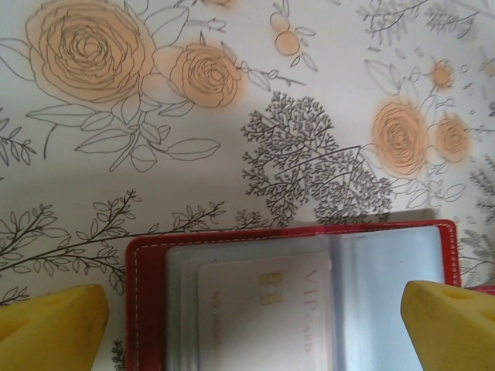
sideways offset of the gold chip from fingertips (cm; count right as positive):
+0.3
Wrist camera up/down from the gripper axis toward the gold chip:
down
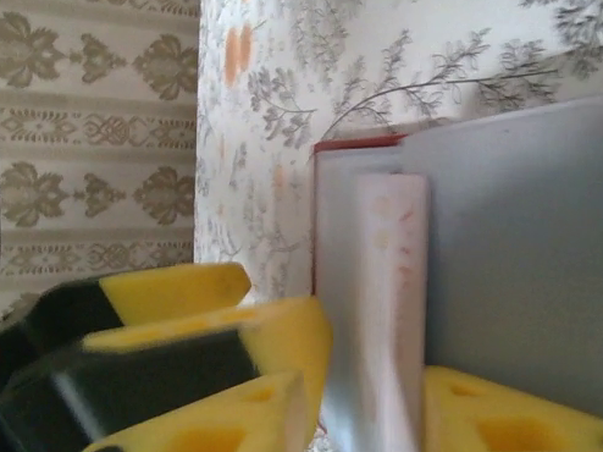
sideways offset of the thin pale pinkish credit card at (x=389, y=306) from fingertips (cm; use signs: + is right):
+0.6
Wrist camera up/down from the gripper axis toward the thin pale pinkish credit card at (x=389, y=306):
up
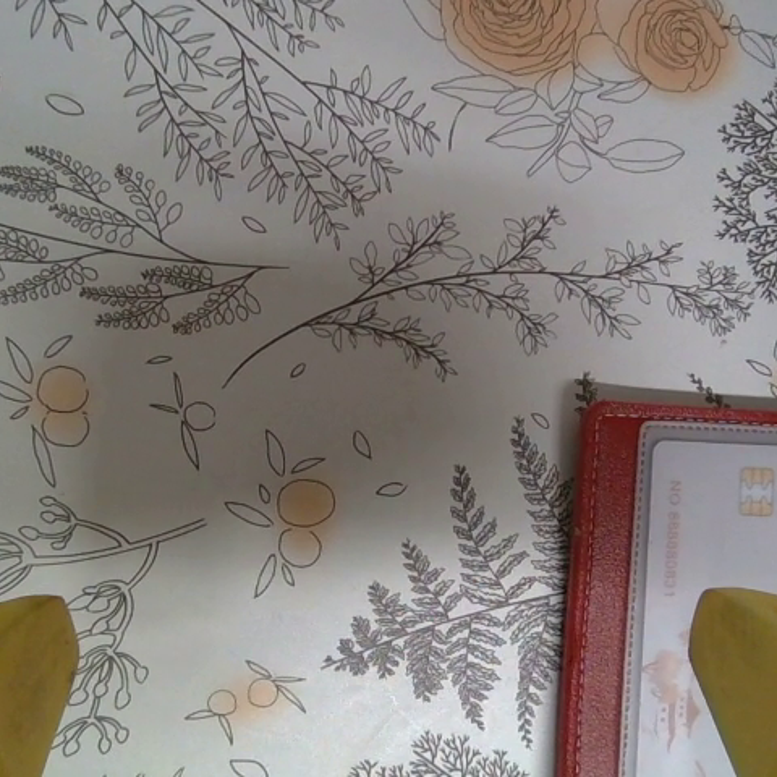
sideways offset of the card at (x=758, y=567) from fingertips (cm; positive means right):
+8.9
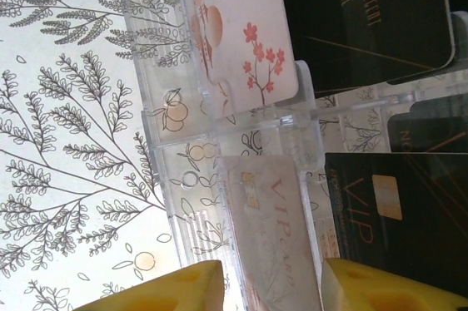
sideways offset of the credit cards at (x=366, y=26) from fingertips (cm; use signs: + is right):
+2.0
